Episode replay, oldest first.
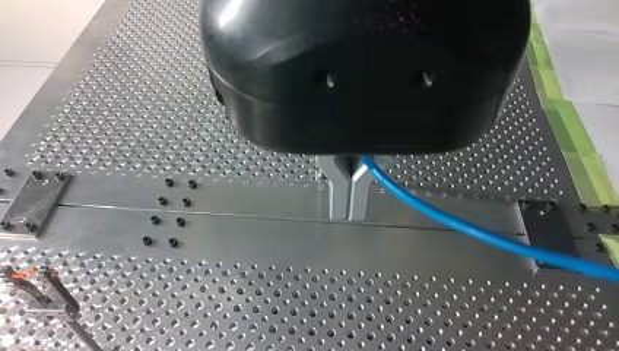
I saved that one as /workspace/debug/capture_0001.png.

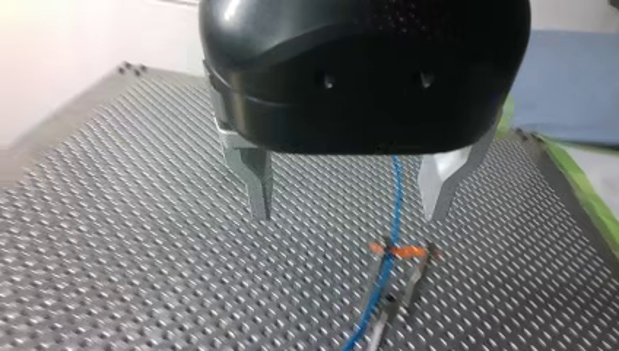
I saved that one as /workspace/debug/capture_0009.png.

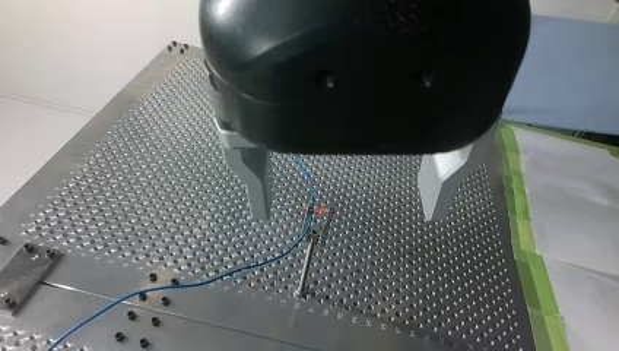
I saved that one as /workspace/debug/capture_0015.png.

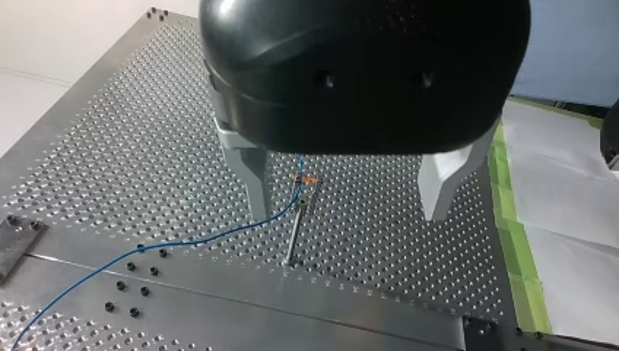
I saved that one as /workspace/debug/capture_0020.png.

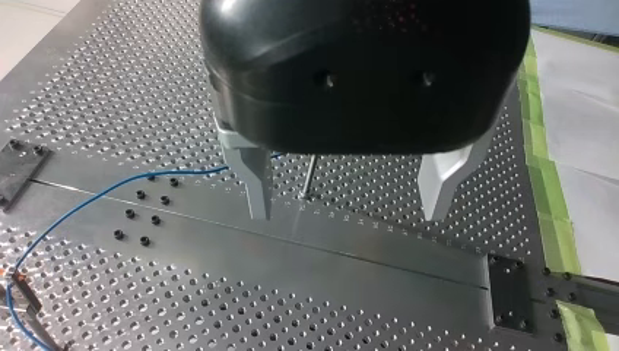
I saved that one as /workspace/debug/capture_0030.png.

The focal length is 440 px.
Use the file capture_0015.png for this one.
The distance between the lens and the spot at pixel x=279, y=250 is 669 millimetres.
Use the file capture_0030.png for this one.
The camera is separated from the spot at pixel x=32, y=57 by 661 millimetres.
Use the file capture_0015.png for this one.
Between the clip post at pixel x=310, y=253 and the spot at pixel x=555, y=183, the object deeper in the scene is the spot at pixel x=555, y=183.
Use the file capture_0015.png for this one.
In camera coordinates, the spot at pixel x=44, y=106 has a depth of 1933 millimetres.
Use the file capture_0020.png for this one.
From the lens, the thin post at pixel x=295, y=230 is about 575 millimetres away.
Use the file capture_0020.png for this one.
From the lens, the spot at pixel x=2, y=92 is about 1784 millimetres away.
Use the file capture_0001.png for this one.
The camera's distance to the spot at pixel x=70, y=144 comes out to 621 millimetres.
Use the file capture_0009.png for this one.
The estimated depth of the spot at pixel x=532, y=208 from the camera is 637 millimetres.
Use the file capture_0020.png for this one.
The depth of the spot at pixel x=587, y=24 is 1096 millimetres.
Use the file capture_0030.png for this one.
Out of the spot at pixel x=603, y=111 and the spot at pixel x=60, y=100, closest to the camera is the spot at pixel x=60, y=100.
